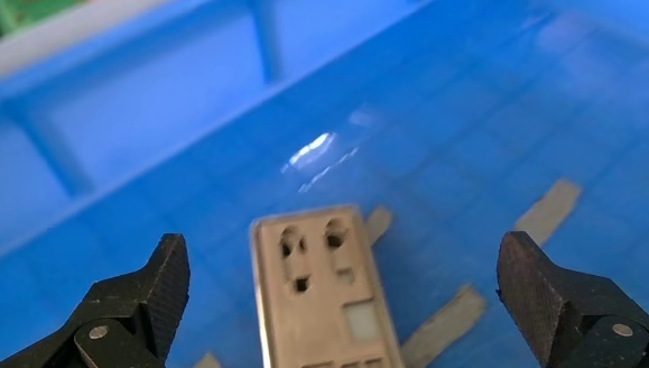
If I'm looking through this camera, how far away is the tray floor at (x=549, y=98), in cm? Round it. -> Roughly 28 centimeters.
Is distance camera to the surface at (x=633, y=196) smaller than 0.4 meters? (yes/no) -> Yes.
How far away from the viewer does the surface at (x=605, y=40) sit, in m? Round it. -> Roughly 0.32 meters.
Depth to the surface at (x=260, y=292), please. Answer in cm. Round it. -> Roughly 18 centimeters.
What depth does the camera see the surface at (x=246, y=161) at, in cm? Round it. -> Roughly 26 centimeters.
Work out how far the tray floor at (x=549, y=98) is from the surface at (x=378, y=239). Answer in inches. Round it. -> Roughly 6 inches.
